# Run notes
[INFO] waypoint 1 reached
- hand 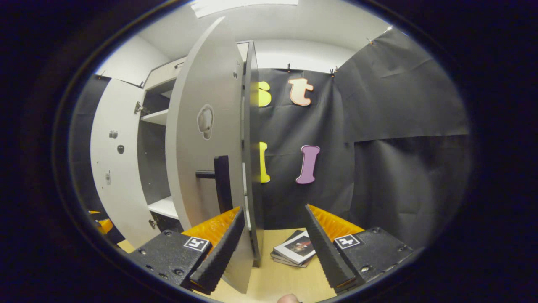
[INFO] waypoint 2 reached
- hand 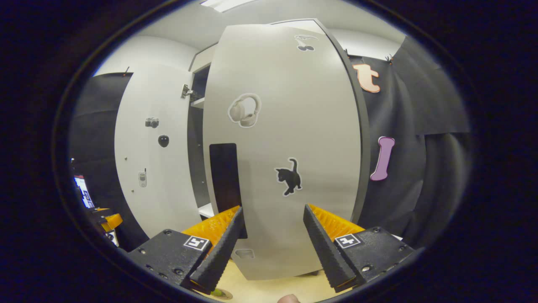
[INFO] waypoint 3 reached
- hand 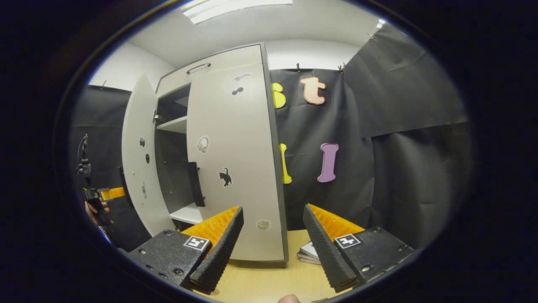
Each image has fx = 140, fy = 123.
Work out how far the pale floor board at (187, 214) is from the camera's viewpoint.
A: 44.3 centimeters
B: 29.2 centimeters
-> A
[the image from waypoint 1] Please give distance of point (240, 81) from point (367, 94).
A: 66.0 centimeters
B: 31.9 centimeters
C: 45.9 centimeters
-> A
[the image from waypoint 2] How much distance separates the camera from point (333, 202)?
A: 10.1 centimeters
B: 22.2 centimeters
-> B
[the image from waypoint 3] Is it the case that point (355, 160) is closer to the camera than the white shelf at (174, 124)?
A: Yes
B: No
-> B
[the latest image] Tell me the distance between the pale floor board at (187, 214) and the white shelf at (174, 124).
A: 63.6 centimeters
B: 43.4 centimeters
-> B
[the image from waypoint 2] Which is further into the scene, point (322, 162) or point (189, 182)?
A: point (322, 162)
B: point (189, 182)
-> B
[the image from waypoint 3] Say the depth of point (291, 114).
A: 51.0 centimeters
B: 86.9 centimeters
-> B
